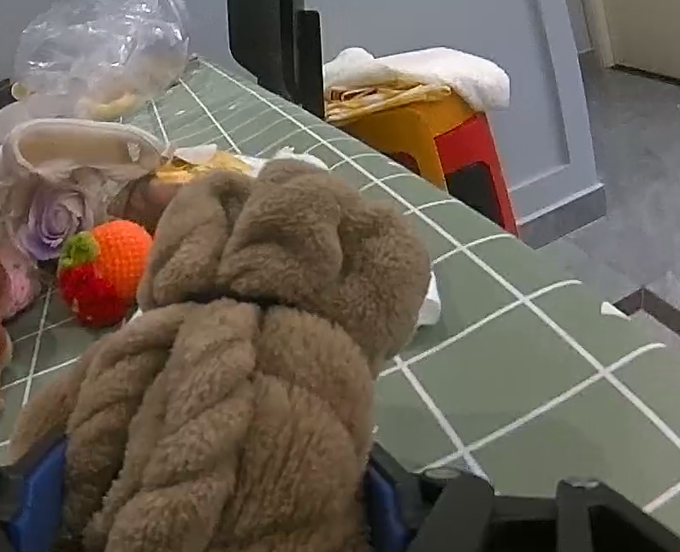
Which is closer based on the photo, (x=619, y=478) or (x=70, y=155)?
(x=619, y=478)

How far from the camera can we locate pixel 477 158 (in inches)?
42.99

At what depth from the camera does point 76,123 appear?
31.5cm

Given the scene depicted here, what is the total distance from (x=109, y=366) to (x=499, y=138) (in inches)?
57.50

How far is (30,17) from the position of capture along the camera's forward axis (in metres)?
1.030

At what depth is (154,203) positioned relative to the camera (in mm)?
351

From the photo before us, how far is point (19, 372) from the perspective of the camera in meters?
0.279

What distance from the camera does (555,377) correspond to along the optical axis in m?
0.182

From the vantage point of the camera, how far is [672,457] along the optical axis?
0.474 ft

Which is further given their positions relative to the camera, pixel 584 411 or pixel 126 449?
pixel 584 411

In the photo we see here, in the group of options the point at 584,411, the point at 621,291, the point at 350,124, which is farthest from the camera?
the point at 621,291

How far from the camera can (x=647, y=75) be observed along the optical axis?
2437 mm

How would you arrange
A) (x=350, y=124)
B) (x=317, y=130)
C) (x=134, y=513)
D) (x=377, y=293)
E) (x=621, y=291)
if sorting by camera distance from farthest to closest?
(x=621, y=291) → (x=350, y=124) → (x=317, y=130) → (x=377, y=293) → (x=134, y=513)

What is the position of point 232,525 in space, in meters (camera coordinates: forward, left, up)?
(0.111, 0.019, -0.046)

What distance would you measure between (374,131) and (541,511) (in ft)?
3.211

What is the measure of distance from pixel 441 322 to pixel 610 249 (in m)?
1.452

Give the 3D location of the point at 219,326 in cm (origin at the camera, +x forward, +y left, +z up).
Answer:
(12.3, 2.3, -1.0)

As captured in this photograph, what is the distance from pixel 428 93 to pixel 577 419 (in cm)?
91.1

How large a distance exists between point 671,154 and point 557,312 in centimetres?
195.9

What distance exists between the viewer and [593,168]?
161.5cm

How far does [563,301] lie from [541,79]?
1.411 meters

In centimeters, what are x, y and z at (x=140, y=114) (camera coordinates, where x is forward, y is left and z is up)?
(75.7, 24.3, 20.4)

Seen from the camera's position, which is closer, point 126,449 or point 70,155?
point 126,449
